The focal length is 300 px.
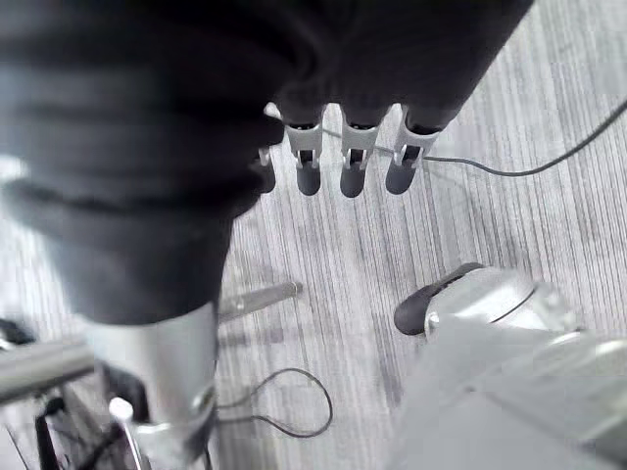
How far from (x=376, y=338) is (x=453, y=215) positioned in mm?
288

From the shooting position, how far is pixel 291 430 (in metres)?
0.679

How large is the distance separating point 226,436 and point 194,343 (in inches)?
31.35

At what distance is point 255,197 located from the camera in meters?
0.064

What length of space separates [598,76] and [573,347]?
1.972 ft

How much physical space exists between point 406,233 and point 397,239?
0.020 meters

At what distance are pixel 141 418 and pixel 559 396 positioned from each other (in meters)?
0.183

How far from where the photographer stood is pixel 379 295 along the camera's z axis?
0.608m

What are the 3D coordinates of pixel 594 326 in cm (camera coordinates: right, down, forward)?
(51.2, 14.1, 51.7)

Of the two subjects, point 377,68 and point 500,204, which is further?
point 500,204

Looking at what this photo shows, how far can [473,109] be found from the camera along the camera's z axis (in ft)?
1.815

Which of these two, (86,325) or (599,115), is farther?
(599,115)

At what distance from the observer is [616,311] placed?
510 millimetres

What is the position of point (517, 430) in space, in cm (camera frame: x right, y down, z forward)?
(9.3, 8.1, 12.9)

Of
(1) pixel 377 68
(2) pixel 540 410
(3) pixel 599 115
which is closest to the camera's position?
(1) pixel 377 68

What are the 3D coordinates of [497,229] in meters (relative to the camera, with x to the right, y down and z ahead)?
(0.360, -0.032, 0.556)

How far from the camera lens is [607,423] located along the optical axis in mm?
125

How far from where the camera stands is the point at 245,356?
0.692 metres

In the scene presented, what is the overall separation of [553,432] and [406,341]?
0.497 meters

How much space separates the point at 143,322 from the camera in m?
0.068

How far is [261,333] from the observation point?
2.224 ft

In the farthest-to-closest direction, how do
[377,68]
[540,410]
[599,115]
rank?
1. [599,115]
2. [540,410]
3. [377,68]

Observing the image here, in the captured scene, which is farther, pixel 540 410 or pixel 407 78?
pixel 540 410
